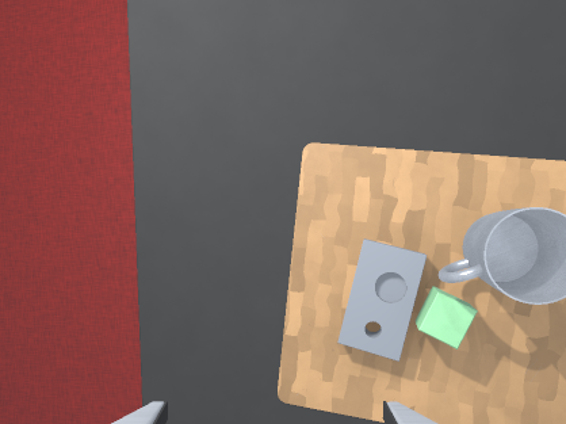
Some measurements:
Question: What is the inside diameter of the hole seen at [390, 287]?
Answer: Approximately 34 mm

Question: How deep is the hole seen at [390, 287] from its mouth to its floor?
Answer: Approximately 7 mm

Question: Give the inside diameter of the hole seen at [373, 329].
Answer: Approximately 18 mm

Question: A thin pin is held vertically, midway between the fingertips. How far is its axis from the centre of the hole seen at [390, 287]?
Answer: Approximately 49 mm

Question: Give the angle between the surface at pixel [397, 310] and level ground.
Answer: Approximately 1 degree

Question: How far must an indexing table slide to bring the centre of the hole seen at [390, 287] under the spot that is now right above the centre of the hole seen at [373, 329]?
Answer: Approximately 50 mm

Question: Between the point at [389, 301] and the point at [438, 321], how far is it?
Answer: Approximately 56 mm

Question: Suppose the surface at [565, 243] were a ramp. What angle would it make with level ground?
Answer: Approximately 89 degrees

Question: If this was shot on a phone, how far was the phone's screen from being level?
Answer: Approximately 12 degrees

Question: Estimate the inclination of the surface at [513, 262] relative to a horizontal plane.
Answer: Approximately 0 degrees

